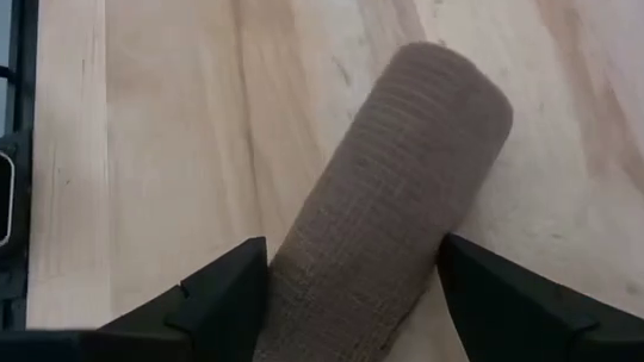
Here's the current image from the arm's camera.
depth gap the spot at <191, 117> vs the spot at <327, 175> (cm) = 6
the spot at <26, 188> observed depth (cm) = 17
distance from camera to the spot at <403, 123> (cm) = 10
